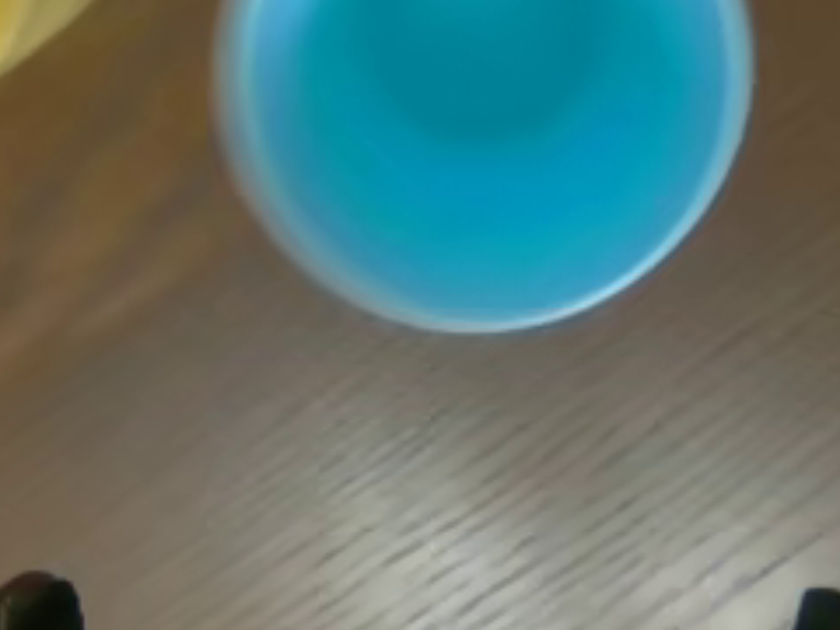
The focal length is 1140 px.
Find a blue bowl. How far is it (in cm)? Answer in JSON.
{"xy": [488, 19], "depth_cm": 24.6}
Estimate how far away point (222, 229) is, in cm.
26.2
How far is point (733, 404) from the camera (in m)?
0.270
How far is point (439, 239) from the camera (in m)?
0.192
